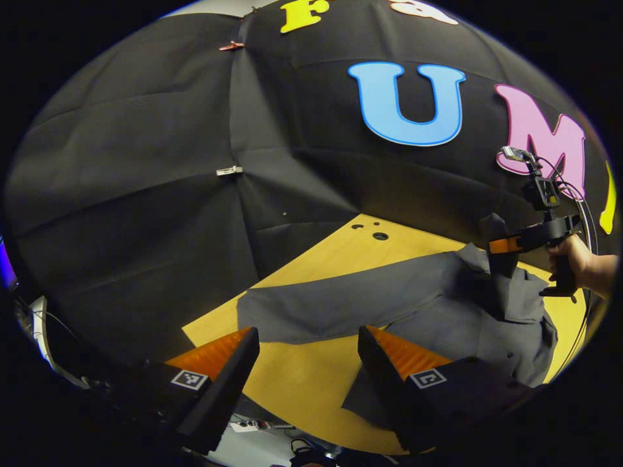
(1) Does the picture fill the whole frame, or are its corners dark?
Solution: The corners are dark, because the wide-angle lens gives a rounded view.
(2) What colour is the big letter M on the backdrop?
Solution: The letter M is pink.
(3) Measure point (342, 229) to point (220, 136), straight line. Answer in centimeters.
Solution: about 58.5 centimeters
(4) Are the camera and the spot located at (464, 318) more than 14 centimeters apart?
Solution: yes
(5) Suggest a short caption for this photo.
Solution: Two grippers working with dark cloth
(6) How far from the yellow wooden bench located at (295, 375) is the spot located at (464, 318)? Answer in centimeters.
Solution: about 34.9 centimeters
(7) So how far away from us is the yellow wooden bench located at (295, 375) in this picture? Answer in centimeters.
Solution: about 24.9 centimeters
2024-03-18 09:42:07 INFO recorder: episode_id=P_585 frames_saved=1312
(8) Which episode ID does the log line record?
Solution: The log line records the episode ID P_585.
